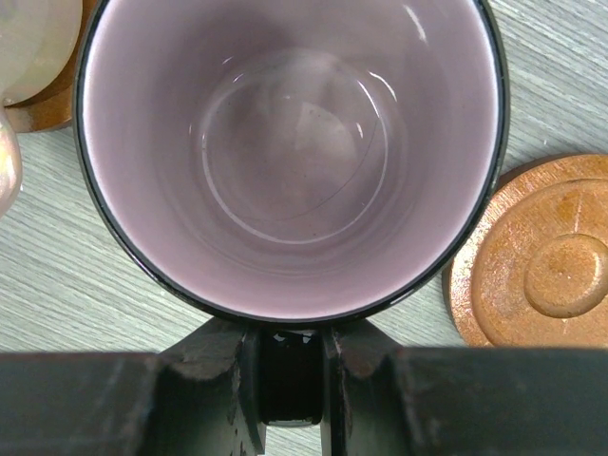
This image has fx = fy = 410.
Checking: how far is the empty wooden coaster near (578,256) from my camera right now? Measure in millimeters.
184 mm
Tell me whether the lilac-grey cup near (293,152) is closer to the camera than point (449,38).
No
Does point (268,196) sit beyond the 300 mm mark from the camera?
No
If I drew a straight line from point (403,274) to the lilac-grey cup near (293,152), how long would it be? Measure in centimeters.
9.1 cm
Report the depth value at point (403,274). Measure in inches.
3.6 in
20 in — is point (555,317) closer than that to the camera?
Yes
